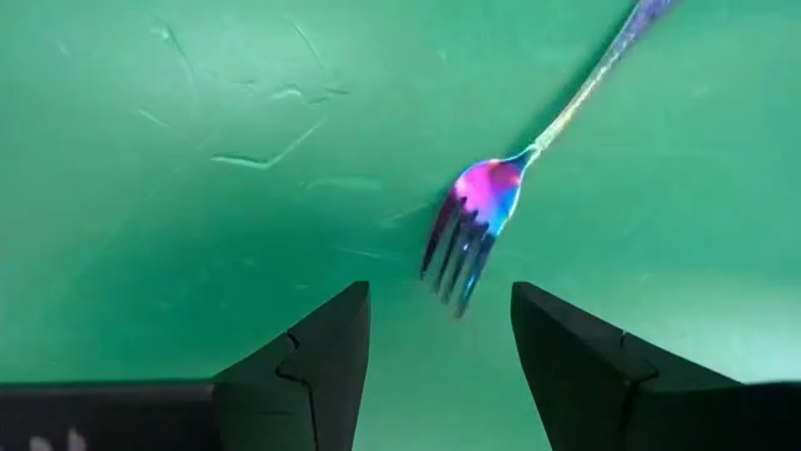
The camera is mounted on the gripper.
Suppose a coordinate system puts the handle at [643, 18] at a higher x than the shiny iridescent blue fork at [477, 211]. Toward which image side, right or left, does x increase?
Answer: right
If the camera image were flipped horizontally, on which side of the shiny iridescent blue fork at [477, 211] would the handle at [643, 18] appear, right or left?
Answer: left
